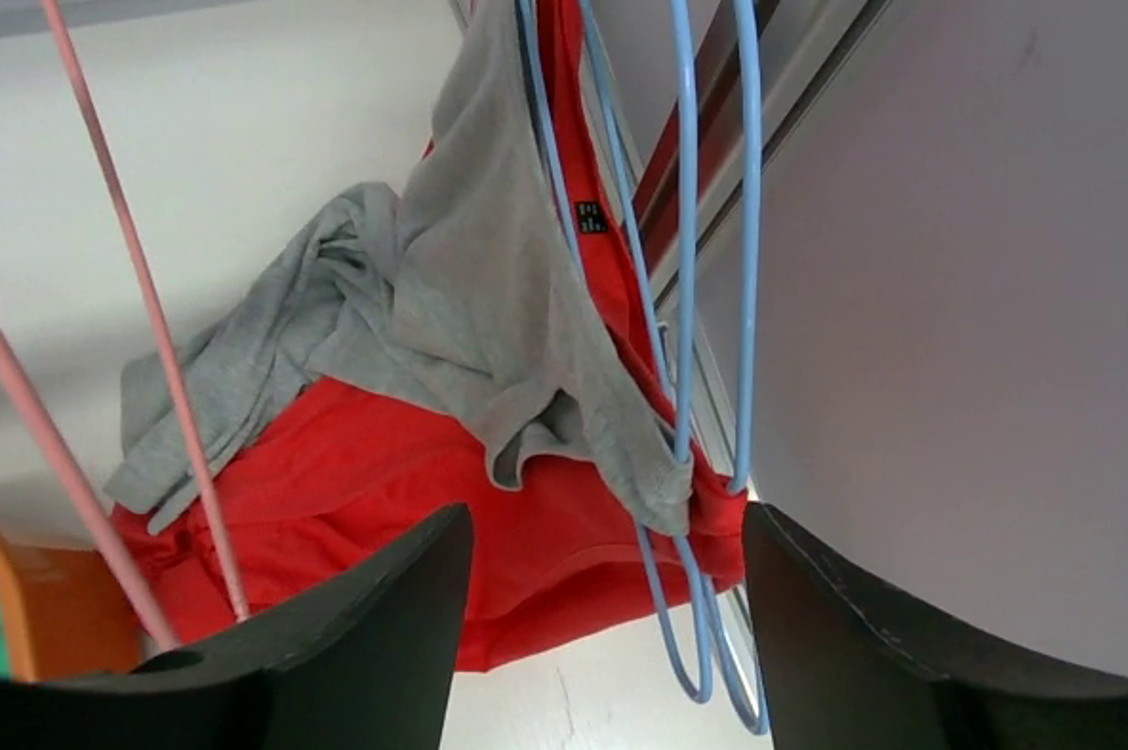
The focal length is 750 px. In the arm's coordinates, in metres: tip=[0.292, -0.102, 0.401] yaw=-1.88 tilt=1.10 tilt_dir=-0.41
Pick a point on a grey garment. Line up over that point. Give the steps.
Grey garment: at (441, 297)
Going straight down, the gripper lands at: (514, 565)
Offset right in the picture ≈ -0.049 m
Offset up in the picture ≈ 0.165 m
Picture right, in the arm's axes = (cos(yaw), sin(yaw)) = (cos(-1.88), sin(-1.88)) = (-0.304, -0.953)
Picture up, in the arm's axes = (-sin(yaw), cos(yaw)) = (0.953, -0.304)
Move = offset right × picture right + offset up × picture up = -0.049 × (-0.304, -0.953) + 0.165 × (0.953, -0.304) = (0.172, -0.003) m
Target = tip + move = (0.292, -0.102) + (0.172, -0.003) = (0.464, -0.105) m
Length of the move = √(0.172² + (-0.003)²) = 0.172 m
Lined up before moving (within 0.02 m)? 0.172 ≥ 0.02, so no
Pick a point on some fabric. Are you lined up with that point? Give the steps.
Fabric: at (351, 465)
Going straight down, the gripper lands at: (514, 565)
Offset right in the picture ≈ -0.102 m
Offset up in the picture ≈ 0.064 m
Picture right, in the arm's axes = (cos(yaw), sin(yaw)) = (cos(-1.88), sin(-1.88)) = (-0.304, -0.953)
Picture up, in the arm's axes = (-sin(yaw), cos(yaw)) = (0.953, -0.304)
Move = offset right × picture right + offset up × picture up = -0.102 × (-0.304, -0.953) + 0.064 × (0.953, -0.304) = (0.092, 0.078) m
Target = tip + move = (0.292, -0.102) + (0.092, 0.078) = (0.384, -0.024) m
Length of the move = √(0.092² + 0.078²) = 0.121 m
Lined up (within 0.02 m)? 0.121 ≥ 0.02, so no
